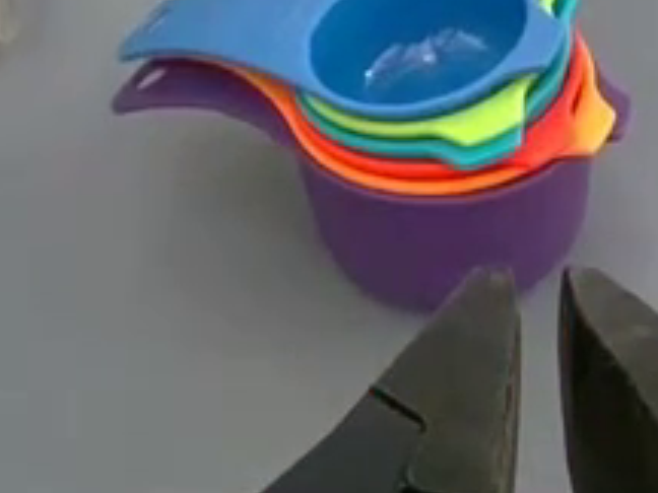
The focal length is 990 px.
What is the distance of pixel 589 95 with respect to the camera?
9.48 inches

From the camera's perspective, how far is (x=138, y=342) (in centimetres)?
28.7

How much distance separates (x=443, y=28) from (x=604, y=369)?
19.6cm

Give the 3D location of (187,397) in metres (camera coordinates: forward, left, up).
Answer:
(0.273, 0.036, -0.039)

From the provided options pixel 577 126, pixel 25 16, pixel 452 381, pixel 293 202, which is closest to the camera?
pixel 452 381

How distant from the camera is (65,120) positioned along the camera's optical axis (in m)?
0.359

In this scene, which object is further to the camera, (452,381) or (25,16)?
(25,16)

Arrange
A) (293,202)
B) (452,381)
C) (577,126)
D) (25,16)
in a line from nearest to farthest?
(452,381) < (577,126) < (293,202) < (25,16)

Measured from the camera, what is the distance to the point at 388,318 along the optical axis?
10.99 inches

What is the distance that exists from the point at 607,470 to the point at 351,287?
20.8 centimetres

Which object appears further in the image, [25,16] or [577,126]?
[25,16]

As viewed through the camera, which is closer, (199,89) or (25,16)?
(199,89)

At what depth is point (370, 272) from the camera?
274 millimetres

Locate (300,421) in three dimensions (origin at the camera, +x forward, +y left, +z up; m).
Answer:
(0.262, 0.006, -0.044)

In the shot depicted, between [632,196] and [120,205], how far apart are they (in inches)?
6.34

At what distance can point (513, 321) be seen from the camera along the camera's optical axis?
0.297 feet

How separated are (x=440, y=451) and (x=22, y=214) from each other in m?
0.282

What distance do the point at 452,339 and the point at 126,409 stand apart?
200 millimetres

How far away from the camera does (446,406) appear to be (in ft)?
0.242

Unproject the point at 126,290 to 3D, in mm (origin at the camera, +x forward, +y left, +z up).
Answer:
(301, 58, -12)

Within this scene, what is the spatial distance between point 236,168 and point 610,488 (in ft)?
0.842

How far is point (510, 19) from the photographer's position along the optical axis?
0.244 meters

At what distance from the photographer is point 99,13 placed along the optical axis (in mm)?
403
